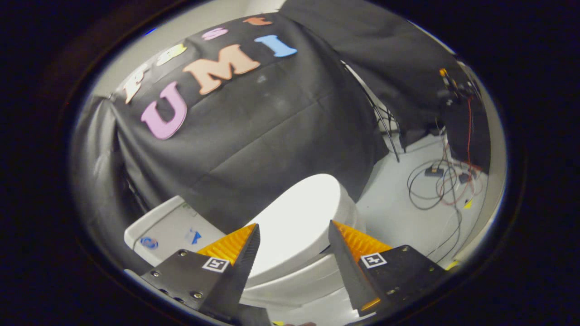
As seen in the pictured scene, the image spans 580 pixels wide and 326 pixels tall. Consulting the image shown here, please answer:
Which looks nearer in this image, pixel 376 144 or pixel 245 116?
pixel 245 116

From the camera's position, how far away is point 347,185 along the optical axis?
33.44 inches

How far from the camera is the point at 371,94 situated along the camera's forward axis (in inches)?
33.84

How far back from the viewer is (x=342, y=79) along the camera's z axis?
2.368 ft

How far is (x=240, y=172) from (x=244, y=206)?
0.211m

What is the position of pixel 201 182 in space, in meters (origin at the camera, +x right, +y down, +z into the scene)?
(-0.478, 0.082, 0.661)

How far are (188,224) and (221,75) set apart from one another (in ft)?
2.559

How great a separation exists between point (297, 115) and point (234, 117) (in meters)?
0.304

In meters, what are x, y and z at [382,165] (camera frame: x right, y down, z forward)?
(0.705, -0.027, 1.040)

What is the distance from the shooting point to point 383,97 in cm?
79.2

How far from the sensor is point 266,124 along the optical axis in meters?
0.671

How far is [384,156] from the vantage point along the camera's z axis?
1.072m

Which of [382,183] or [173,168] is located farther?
[382,183]

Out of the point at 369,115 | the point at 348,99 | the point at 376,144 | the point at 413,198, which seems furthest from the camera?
the point at 376,144

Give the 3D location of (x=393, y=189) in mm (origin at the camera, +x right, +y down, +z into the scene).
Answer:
(604, 144, 753)

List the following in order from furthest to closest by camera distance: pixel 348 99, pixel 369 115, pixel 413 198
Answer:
1. pixel 369 115
2. pixel 348 99
3. pixel 413 198

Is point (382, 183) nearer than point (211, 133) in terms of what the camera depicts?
No

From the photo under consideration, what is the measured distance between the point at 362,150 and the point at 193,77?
111.3 centimetres

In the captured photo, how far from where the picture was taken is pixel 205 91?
55.5cm

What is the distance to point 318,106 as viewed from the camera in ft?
2.293

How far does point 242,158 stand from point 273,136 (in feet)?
0.627

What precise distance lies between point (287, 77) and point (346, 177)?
72.4cm

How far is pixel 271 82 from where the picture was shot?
25.00 inches
